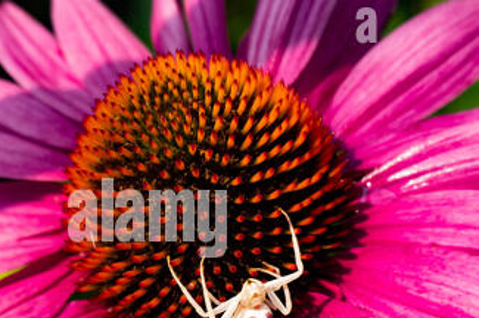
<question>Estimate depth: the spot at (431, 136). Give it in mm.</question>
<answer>Maybe 128 millimetres.</answer>
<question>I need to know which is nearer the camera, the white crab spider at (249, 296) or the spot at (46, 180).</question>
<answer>The white crab spider at (249, 296) is closest.</answer>
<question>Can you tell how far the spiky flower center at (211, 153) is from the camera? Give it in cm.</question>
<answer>Looks like 12.6 centimetres.</answer>
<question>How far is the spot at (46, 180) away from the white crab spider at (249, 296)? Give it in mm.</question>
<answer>It comes to 41 millimetres.</answer>
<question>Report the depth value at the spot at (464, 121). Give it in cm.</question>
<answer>The depth is 12.7 centimetres.</answer>
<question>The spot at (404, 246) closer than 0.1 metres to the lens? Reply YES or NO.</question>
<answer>NO</answer>
